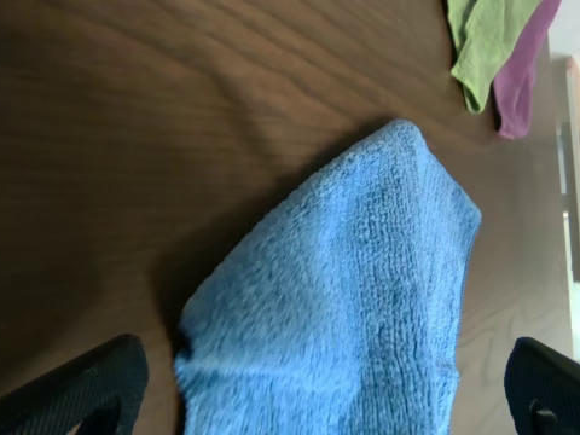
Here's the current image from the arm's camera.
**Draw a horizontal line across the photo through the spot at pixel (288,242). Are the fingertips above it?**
no

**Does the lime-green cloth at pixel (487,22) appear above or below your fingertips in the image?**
above

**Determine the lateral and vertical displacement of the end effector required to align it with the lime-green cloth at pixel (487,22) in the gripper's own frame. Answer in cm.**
right: 16.7 cm; up: 7.7 cm

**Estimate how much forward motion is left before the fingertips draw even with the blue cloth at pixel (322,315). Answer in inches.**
approx. 2.5 in

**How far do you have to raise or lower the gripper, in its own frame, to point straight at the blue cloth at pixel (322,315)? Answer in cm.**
down: 4.0 cm

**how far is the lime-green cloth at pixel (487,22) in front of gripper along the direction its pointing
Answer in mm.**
approx. 371 mm

